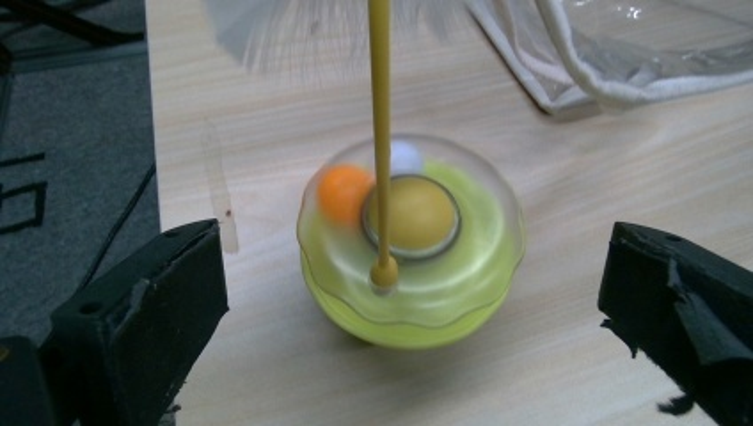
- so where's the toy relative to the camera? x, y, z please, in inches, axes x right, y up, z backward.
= (0.5, -1.1, -5.2)
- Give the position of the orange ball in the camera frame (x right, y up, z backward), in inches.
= (-0.5, 0.3, -5.9)
